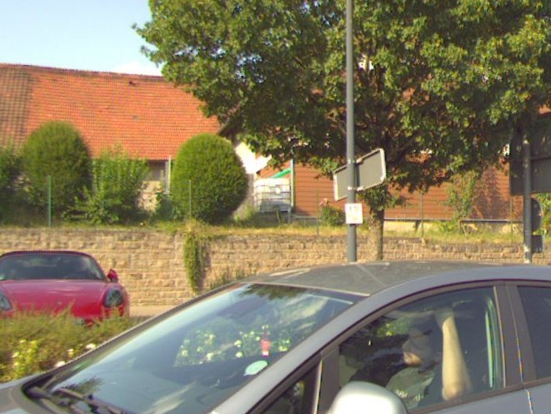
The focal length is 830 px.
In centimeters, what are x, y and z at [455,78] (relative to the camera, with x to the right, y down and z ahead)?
(253, -177, 1155)

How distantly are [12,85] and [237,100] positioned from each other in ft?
105

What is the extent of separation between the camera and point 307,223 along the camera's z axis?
2580 cm

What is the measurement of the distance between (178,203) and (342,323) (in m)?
21.3

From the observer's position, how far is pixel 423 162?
47.4 ft

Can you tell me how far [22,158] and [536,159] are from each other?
14055 millimetres

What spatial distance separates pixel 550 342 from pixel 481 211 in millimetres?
24627

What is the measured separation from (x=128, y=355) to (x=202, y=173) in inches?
779

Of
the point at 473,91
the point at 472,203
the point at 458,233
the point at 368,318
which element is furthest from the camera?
the point at 472,203

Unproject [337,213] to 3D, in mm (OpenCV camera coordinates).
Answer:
(1983, 190, 26463)

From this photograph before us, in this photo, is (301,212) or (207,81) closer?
(207,81)

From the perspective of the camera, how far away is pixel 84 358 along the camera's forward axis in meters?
3.77

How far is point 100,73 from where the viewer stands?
4590cm

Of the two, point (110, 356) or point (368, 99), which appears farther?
point (368, 99)

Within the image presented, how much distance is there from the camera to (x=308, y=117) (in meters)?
13.3

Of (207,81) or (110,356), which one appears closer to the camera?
(110,356)

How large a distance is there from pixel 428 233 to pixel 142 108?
21851 mm

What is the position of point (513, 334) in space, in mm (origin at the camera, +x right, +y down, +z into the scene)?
(934, 481, 3152)

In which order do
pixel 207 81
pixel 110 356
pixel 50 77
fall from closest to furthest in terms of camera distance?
pixel 110 356
pixel 207 81
pixel 50 77

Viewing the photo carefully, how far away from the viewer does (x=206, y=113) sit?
48.2 feet

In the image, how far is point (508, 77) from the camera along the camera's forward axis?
1160cm

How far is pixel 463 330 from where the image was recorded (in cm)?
304

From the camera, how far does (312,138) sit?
534 inches
